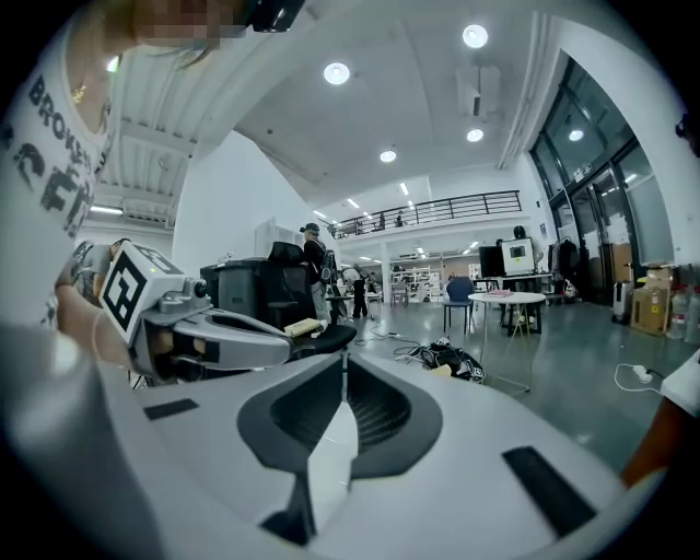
Query: Could you tell me how far apart the spot at <387, 336> and the spot at <300, 226> really are? (in feet) Leave out the unit.
Result: 9.8
Query: What's the z-distance of the spot at <387, 336> from the camera? (in feet) Leave out the unit.
Result: 7.6
Query: how much farther is the spot at <405, 212> compared to the spot at <300, 226>
(in feet) Leave out the unit.
Result: 7.7
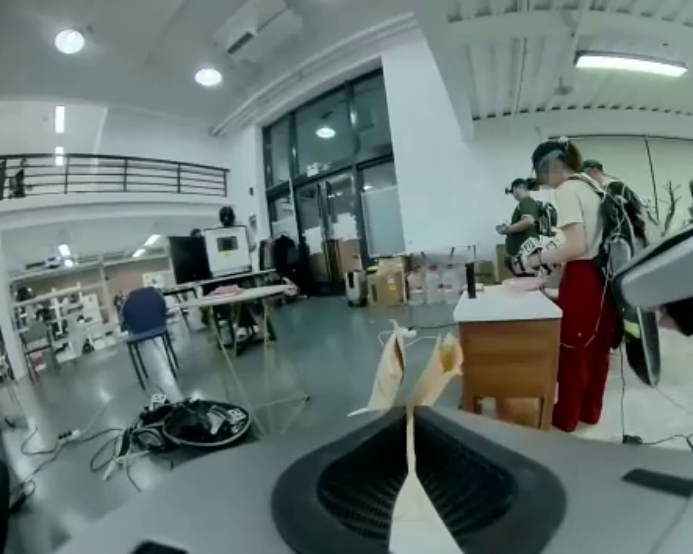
Query: Could you tell me how far apart the spot at <240, 160> and the spot at <290, 273> really are? (in feet) Leave out the unit.
Result: 11.0
Query: What's the z-distance of the spot at <601, 321> from the camera? (in feet) Leave out the unit.
Result: 2.2
Query: how much farther is the spot at <240, 160> compared to the spot at <343, 290>
(in feet) Leave out the unit.
Result: 3.0
